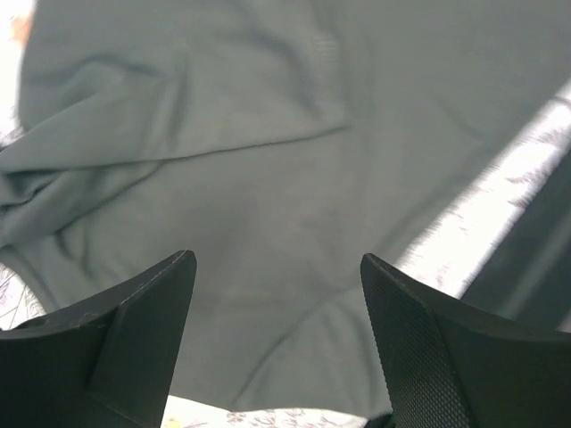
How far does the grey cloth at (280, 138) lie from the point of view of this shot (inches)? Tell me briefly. Somewhere near 10.0 in.
